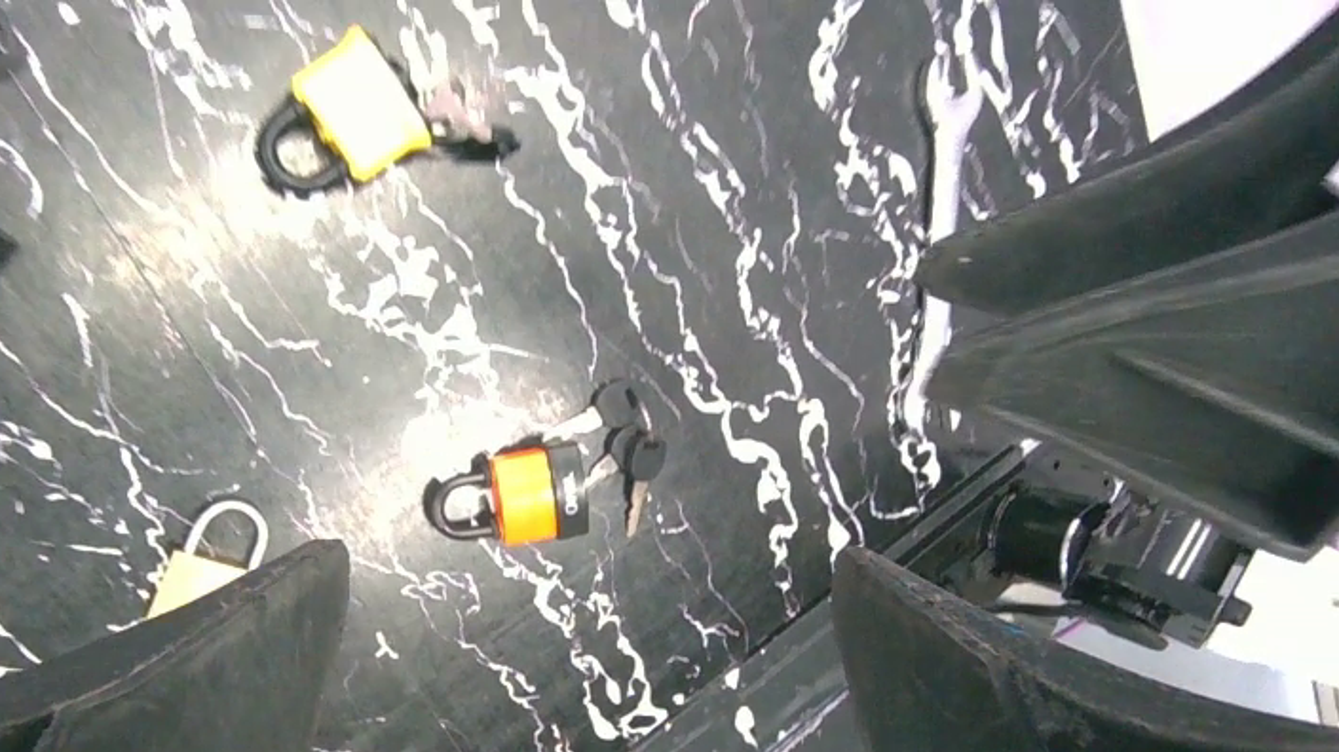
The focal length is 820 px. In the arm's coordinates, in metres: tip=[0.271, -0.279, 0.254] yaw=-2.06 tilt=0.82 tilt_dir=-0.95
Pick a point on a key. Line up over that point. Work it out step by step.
Key: at (616, 409)
Going straight down, the gripper lands at: (357, 423)
Offset right in the image ≈ 0.125 m
Offset up in the image ≈ 0.001 m
Image right, in the arm's axes = (cos(yaw), sin(yaw)) = (cos(-2.06), sin(-2.06)) = (-0.470, -0.883)
Image up, in the arm's axes = (-sin(yaw), cos(yaw)) = (0.883, -0.470)
Move = offset right · image right + offset up · image up = 0.125 · (-0.470, -0.883) + 0.001 · (0.883, -0.470) = (-0.058, -0.111) m
Goal = tip + move = (0.271, -0.279) + (-0.058, -0.111) = (0.213, -0.390) m
Length of the move = √((-0.058)² + (-0.111)²) = 0.125 m
Already lined up (within 0.02 m)? 0.125 ≥ 0.02, so no
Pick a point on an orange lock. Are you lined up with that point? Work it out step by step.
Orange lock: at (532, 475)
Going straight down, the gripper lands at: (357, 423)
Offset right in the image ≈ 0.074 m
Offset up in the image ≈ -0.025 m
Image right, in the arm's axes = (cos(yaw), sin(yaw)) = (cos(-2.06), sin(-2.06)) = (-0.470, -0.883)
Image up, in the arm's axes = (-sin(yaw), cos(yaw)) = (0.883, -0.470)
Move = offset right · image right + offset up · image up = 0.074 · (-0.470, -0.883) + (-0.025) · (0.883, -0.470) = (-0.057, -0.054) m
Goal = tip + move = (0.271, -0.279) + (-0.057, -0.054) = (0.214, -0.333) m
Length of the move = √((-0.057)² + (-0.054)²) = 0.079 m
Lined up (within 0.02 m)? 0.079 ≥ 0.02, so no
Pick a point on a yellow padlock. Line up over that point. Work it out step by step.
Yellow padlock: at (202, 568)
Going straight down, the gripper lands at: (357, 423)
Offset right in the image ≈ -0.067 m
Offset up in the image ≈ -0.055 m
Image right, in the arm's axes = (cos(yaw), sin(yaw)) = (cos(-2.06), sin(-2.06)) = (-0.470, -0.883)
Image up, in the arm's axes = (-sin(yaw), cos(yaw)) = (0.883, -0.470)
Move = offset right · image right + offset up · image up = -0.067 · (-0.470, -0.883) + (-0.055) · (0.883, -0.470) = (-0.017, 0.085) m
Goal = tip + move = (0.271, -0.279) + (-0.017, 0.085) = (0.254, -0.194) m
Length of the move = √((-0.017)² + 0.085²) = 0.087 m
Already lined up (within 0.02 m)? 0.087 ≥ 0.02, so no
